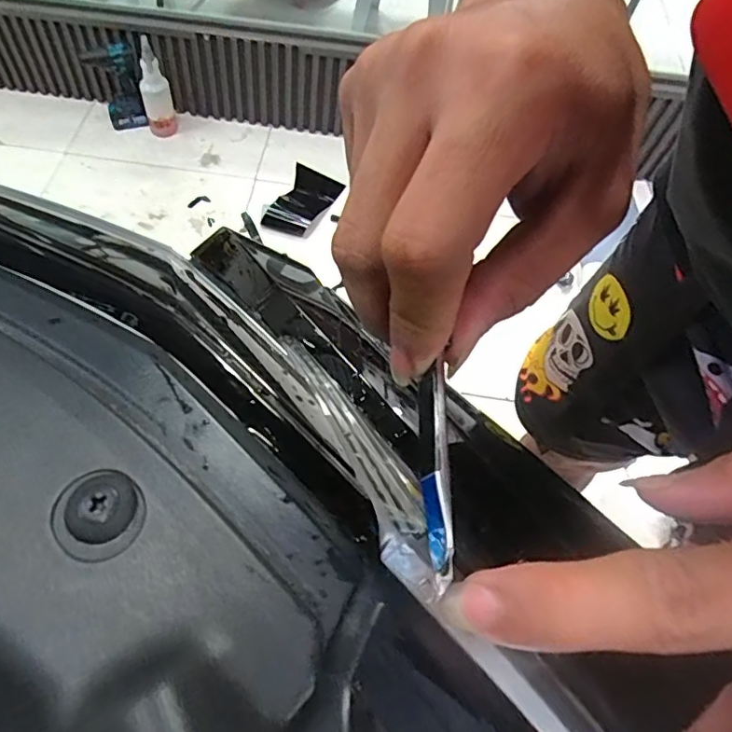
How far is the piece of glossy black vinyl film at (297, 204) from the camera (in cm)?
163.5
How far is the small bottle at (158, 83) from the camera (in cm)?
160.7
